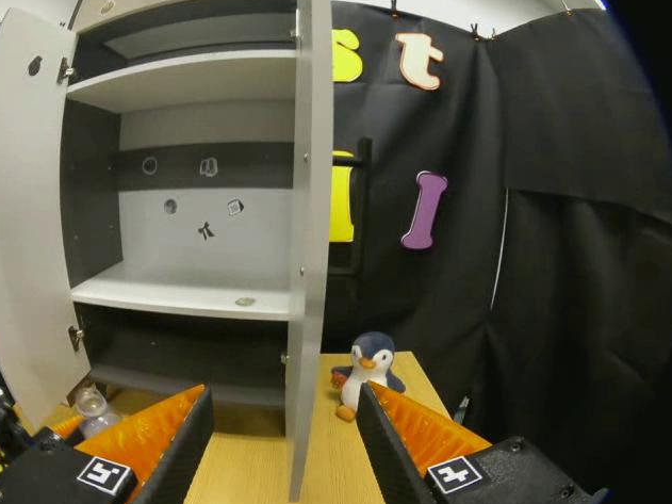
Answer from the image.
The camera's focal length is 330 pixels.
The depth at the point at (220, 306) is fifty centimetres.
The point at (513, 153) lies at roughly ninety-nine centimetres from the camera.
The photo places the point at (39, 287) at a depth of thirty-seven centimetres.
